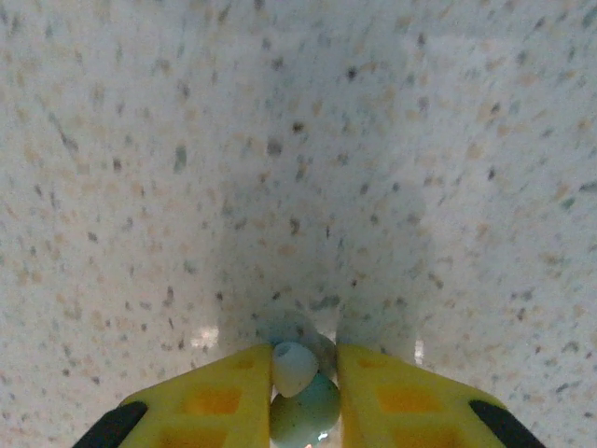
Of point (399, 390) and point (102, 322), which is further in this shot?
point (102, 322)

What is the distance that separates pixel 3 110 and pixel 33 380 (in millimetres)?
74

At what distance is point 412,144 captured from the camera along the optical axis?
2.90 inches

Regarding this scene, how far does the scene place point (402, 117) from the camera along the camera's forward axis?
7.2cm

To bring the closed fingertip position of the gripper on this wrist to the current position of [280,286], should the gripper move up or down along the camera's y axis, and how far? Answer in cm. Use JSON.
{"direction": "up", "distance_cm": 2.1}

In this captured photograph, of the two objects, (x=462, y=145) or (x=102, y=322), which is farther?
(x=102, y=322)

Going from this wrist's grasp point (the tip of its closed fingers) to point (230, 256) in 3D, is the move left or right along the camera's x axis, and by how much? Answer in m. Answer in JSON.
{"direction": "left", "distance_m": 0.017}

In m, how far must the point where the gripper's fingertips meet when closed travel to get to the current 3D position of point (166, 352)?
0.037

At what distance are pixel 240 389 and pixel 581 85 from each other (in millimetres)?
86

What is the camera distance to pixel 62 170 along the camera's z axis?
0.263 ft

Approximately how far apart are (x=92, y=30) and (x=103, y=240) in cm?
4.5

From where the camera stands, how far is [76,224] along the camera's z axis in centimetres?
8.5

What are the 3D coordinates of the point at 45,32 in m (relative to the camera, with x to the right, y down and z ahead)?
(-0.050, -0.038, 0.071)

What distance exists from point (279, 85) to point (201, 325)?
0.197 ft

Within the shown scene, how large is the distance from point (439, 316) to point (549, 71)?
5.6 cm

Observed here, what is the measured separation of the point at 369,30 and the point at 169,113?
0.139 feet

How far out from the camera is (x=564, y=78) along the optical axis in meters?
0.068

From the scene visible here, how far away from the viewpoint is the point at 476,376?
9.2 centimetres

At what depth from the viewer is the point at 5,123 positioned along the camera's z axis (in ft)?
0.254

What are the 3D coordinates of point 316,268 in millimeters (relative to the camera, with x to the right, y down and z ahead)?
(4, 9, 84)

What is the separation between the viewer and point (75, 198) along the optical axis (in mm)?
82

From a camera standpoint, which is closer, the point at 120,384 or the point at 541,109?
the point at 541,109

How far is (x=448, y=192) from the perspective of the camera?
76 mm

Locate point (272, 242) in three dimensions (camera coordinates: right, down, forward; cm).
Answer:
(-0.6, 0.3, 8.3)

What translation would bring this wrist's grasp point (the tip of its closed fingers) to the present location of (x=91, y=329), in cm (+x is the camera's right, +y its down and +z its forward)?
(-5.6, -0.8, 0.2)
